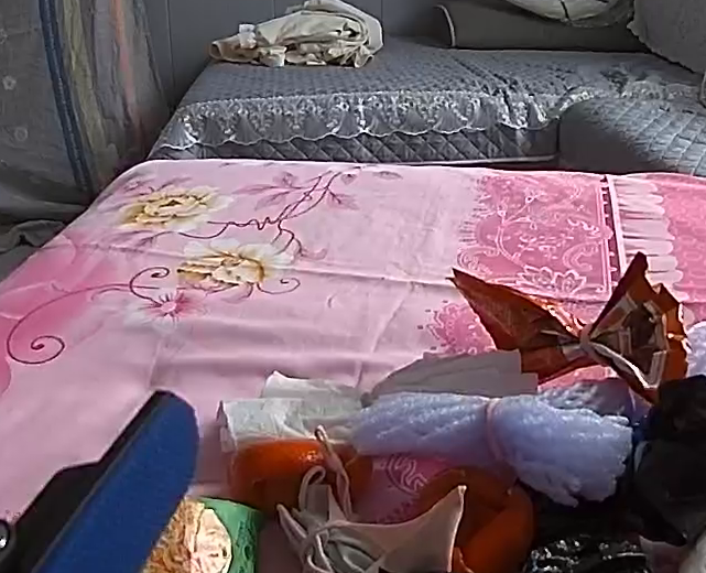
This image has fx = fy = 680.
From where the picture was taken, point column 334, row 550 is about 273mm away.
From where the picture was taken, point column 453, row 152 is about 1567mm away.
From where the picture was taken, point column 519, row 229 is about 577mm away.
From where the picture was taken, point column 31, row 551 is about 76mm away.
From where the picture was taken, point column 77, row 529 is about 82mm away.
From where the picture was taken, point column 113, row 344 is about 462mm away.
